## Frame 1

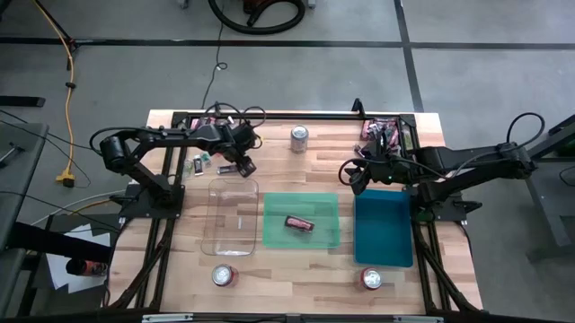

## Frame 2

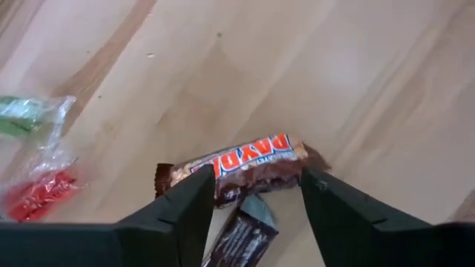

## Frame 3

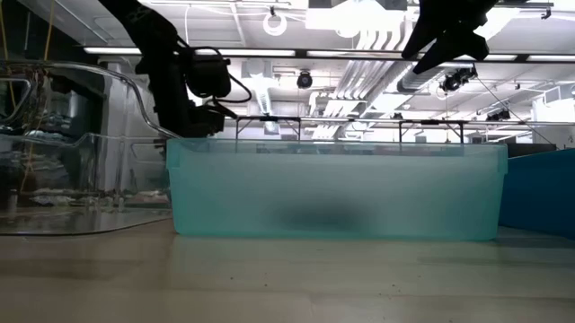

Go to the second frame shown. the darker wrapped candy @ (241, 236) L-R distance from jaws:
left 0.009 m
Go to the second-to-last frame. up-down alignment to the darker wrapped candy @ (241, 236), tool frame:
down 0.054 m
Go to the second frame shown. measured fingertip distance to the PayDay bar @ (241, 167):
0.021 m
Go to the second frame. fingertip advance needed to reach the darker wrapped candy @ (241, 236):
0.022 m
